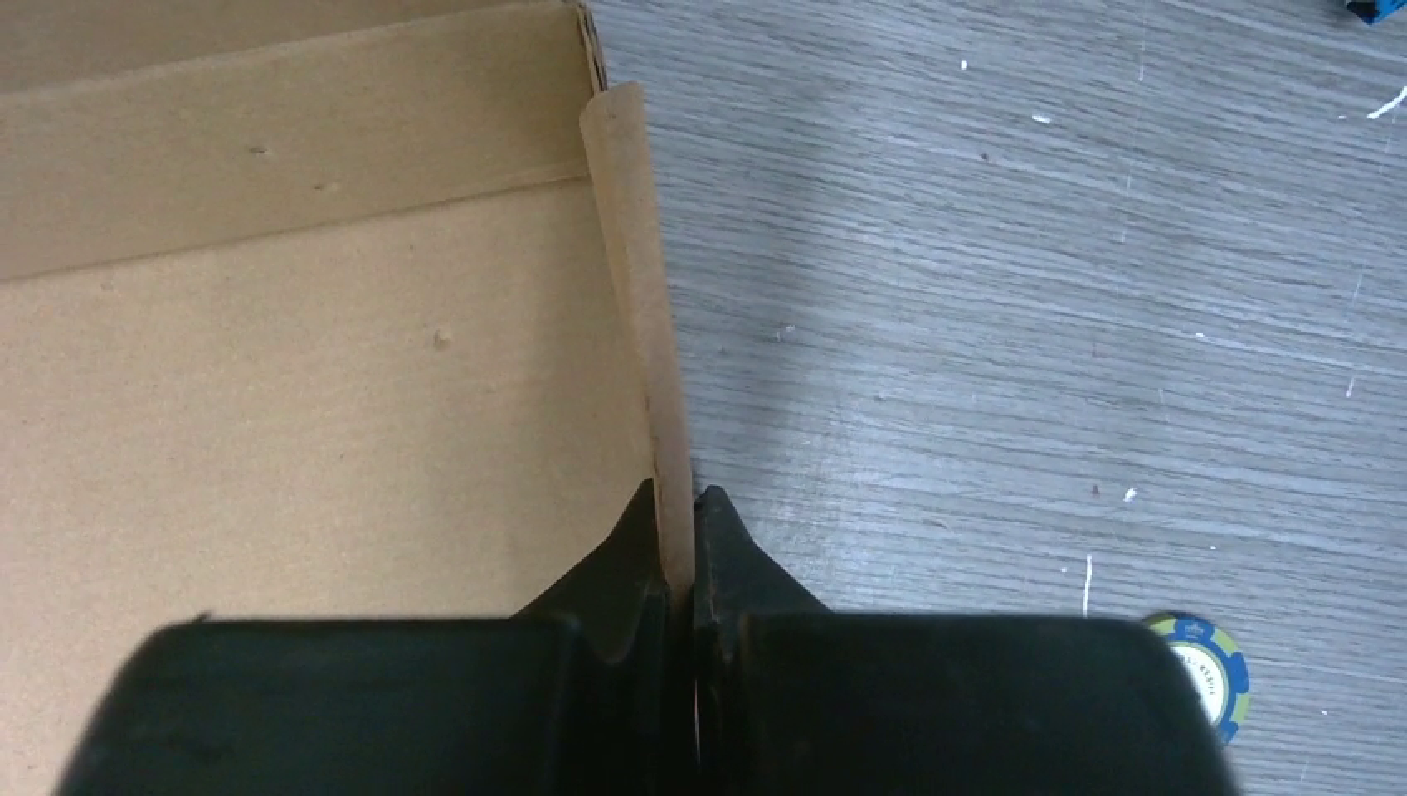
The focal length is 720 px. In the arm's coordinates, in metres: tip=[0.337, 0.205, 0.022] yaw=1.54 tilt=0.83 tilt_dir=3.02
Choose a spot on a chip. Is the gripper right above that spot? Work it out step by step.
Chip: pixel (1203, 647)
Going straight down, the gripper lands at: (676, 486)
Gap right in the picture ≈ 0.130 m
Gap up in the picture ≈ -0.043 m
Picture right, in the arm's axes = (cos(yaw), sin(yaw)) = (cos(1.54), sin(1.54)) = (0.031, 1.000)
Picture up, in the arm's axes = (-sin(yaw), cos(yaw)) = (-1.000, 0.031)
Move = gap right × picture right + gap up × picture up = 0.130 × (0.031, 1.000) + (-0.043) × (-1.000, 0.031) = (0.047, 0.129) m
Target = tip + move = (0.337, 0.205) + (0.047, 0.129) = (0.384, 0.334) m
Distance to move = √(0.047² + 0.129²) = 0.137 m
Lined up (within 0.02 m)? 0.137 ≥ 0.02, so no
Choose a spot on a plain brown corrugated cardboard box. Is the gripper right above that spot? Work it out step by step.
Plain brown corrugated cardboard box: pixel (344, 407)
Going straight down, the gripper lands at: (676, 486)
Gap right in the picture ≈ -0.070 m
Gap up in the picture ≈ 0.018 m
Picture right, in the arm's axes = (cos(yaw), sin(yaw)) = (cos(1.54), sin(1.54)) = (0.031, 1.000)
Picture up, in the arm's axes = (-sin(yaw), cos(yaw)) = (-1.000, 0.031)
Move = gap right × picture right + gap up × picture up = -0.070 × (0.031, 1.000) + 0.018 × (-1.000, 0.031) = (-0.020, -0.069) m
Target = tip + move = (0.337, 0.205) + (-0.020, -0.069) = (0.317, 0.136) m
Distance to move = √((-0.020)² + (-0.069)²) = 0.072 m
Lined up (within 0.02 m)? 0.072 ≥ 0.02, so no
